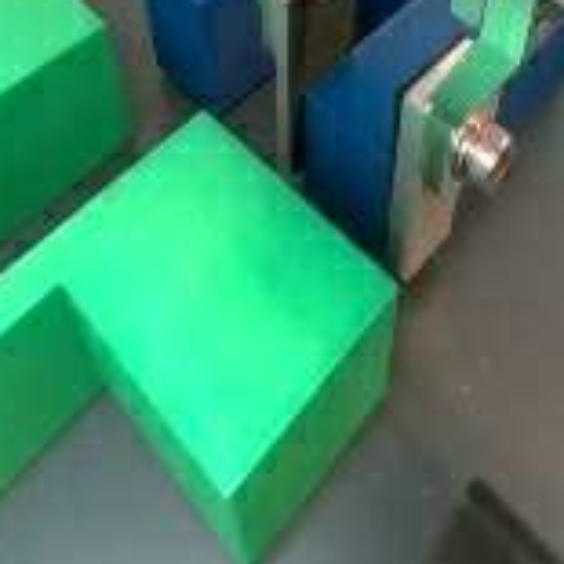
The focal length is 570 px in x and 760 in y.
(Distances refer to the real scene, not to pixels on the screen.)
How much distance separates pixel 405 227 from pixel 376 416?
3.4 cm

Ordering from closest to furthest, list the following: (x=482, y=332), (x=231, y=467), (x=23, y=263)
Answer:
(x=231, y=467), (x=23, y=263), (x=482, y=332)

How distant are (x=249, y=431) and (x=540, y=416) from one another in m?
0.07

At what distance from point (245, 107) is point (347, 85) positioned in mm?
51

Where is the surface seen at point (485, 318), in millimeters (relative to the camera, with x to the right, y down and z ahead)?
(52, 7, 142)

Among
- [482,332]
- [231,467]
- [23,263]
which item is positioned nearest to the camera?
[231,467]

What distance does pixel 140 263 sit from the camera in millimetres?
117

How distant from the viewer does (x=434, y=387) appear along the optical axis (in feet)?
0.44

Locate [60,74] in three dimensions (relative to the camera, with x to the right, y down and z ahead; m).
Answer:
(-0.058, -0.041, 0.156)

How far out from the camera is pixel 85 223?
12.3 cm

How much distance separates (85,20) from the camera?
159 millimetres

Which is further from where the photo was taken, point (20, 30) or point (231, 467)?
point (20, 30)

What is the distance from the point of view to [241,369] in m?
0.10

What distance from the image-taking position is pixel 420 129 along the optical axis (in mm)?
116

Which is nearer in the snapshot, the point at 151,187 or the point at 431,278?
the point at 151,187

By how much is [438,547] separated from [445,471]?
4.1cm

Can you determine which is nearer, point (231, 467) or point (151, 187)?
point (231, 467)

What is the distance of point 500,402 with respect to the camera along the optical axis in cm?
13.1

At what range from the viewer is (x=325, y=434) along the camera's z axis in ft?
0.38

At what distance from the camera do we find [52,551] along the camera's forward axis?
12.1 cm

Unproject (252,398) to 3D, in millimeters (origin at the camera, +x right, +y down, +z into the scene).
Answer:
(-5, 15, 101)

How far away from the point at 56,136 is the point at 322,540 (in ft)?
0.36

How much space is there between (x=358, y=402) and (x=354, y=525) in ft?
0.06
